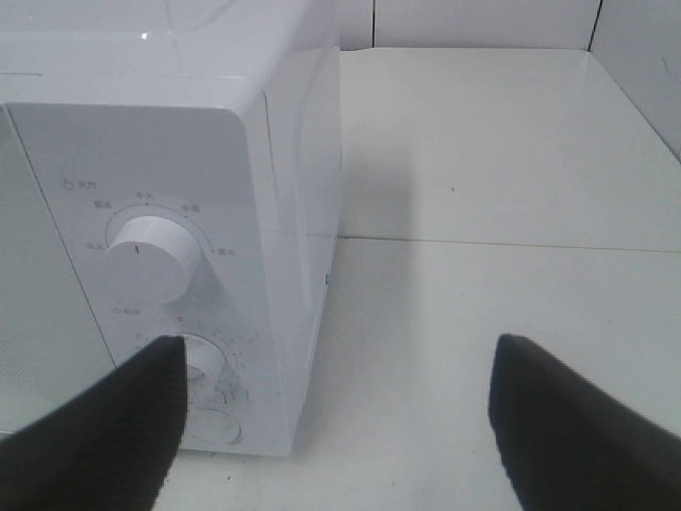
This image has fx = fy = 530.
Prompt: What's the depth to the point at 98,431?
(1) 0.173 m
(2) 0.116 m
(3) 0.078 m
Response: (3) 0.078 m

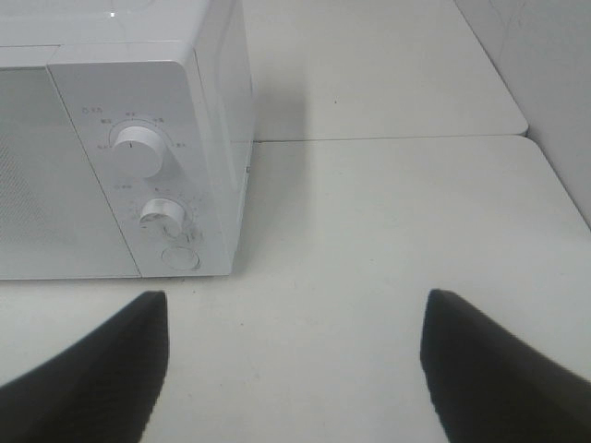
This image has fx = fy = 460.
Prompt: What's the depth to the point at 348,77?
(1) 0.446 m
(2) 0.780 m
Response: (2) 0.780 m

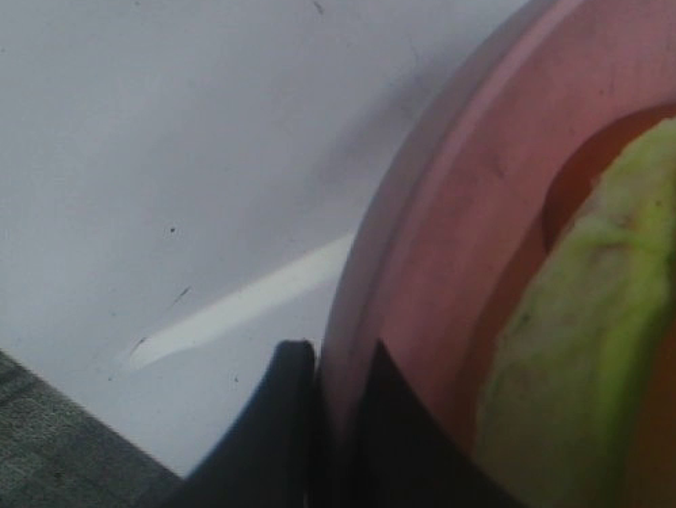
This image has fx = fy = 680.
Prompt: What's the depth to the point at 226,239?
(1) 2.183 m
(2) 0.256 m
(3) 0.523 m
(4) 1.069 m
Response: (2) 0.256 m

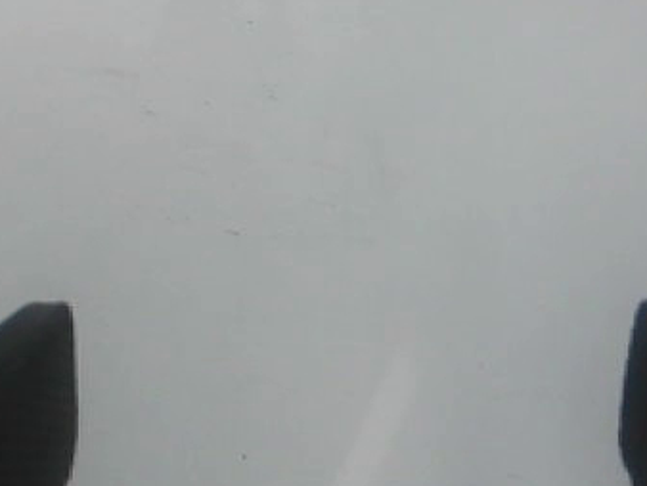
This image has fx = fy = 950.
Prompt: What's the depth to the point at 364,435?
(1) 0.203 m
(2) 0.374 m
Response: (2) 0.374 m

